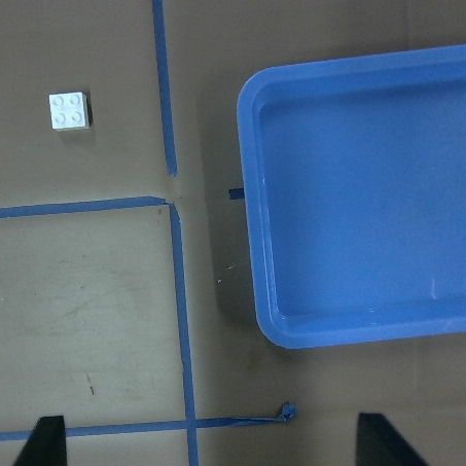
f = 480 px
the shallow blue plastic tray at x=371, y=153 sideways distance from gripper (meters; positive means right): +0.18
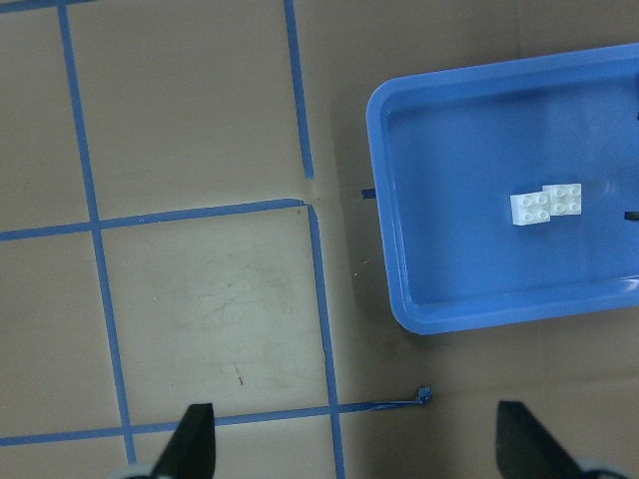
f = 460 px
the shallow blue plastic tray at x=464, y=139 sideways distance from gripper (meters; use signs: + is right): +0.14
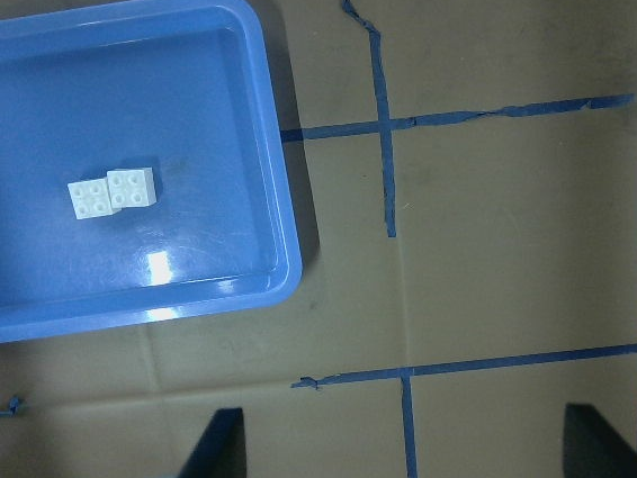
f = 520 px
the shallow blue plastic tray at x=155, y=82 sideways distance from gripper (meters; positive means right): -0.19
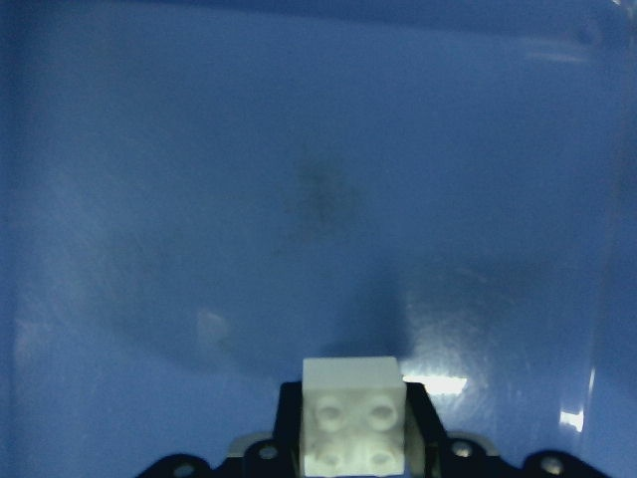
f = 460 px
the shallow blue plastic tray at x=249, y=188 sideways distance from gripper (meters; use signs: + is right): -0.04
